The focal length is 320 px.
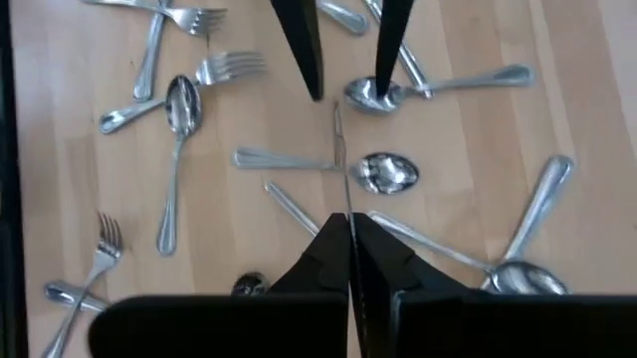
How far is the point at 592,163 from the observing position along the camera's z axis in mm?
292

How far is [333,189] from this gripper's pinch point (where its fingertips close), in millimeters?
206

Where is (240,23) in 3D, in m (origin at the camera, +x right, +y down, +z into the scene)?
(-0.081, -0.161, 0.339)

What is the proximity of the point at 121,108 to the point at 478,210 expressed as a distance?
37.6 cm

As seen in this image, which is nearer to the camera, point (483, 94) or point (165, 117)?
point (483, 94)

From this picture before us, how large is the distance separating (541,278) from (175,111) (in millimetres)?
363

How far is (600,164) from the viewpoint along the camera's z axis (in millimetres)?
292

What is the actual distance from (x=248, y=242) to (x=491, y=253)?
0.748ft

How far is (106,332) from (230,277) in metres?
0.301

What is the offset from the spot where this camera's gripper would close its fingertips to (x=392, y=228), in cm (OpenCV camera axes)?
(6.0, 3.0, 19.4)

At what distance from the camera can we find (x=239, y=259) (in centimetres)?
31.8

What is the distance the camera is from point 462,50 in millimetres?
314

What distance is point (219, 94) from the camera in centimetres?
33.5

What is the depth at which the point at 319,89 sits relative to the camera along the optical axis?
6.02 inches

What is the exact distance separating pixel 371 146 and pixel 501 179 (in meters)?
0.123

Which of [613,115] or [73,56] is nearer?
[613,115]

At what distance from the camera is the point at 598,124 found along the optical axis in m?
0.295

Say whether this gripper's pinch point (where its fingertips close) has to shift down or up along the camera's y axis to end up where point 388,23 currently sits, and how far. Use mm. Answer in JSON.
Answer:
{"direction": "up", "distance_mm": 81}

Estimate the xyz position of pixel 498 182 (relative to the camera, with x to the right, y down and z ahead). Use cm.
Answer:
(16.8, 0.5, 30.0)

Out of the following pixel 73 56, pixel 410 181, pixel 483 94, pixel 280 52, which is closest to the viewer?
pixel 410 181

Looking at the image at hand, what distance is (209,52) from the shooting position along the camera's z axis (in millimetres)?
340

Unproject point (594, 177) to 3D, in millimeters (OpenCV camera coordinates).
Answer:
(251, 1, 291)

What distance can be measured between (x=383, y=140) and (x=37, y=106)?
0.380 meters

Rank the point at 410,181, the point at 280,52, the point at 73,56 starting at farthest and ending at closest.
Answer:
1. the point at 73,56
2. the point at 280,52
3. the point at 410,181

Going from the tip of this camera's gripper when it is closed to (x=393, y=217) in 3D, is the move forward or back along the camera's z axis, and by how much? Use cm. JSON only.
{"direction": "forward", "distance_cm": 19.7}

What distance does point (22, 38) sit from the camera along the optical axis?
367mm
